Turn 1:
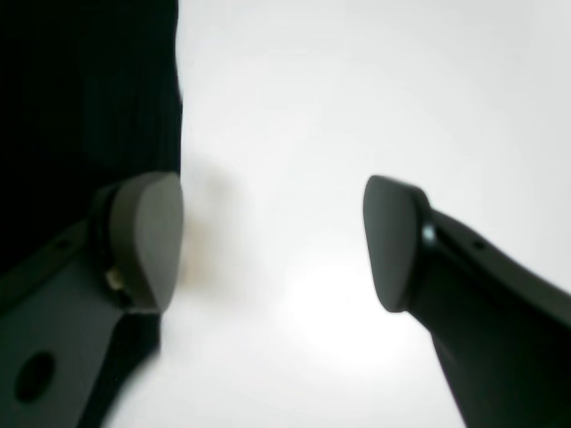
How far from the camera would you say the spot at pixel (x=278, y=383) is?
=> 20.6 centimeters.
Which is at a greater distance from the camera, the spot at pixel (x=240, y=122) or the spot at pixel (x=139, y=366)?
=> The spot at pixel (x=240, y=122).
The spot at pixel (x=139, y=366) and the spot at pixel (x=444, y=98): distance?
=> 28.4 centimeters.
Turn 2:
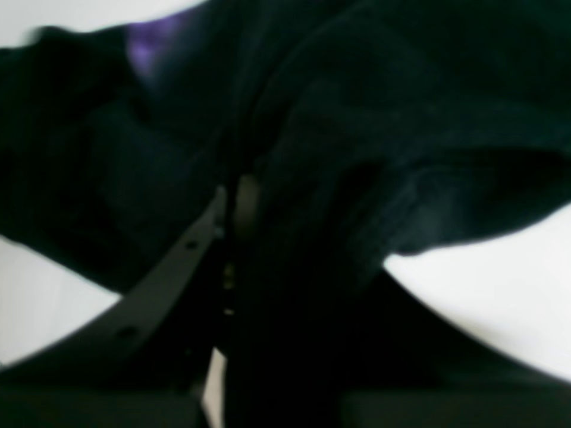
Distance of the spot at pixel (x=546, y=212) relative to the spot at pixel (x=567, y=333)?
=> 4.9 centimeters.
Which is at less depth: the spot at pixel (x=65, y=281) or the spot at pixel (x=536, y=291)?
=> The spot at pixel (x=536, y=291).
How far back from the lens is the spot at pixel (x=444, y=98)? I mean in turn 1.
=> 25.3 centimeters.
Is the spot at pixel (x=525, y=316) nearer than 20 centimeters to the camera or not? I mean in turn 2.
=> Yes.
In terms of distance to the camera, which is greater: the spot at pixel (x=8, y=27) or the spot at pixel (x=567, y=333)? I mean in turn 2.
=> The spot at pixel (x=8, y=27).
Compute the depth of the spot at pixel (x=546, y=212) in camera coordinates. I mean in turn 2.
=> 13.0 centimeters.
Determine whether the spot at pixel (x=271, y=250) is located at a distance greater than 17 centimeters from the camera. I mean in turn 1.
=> Yes.
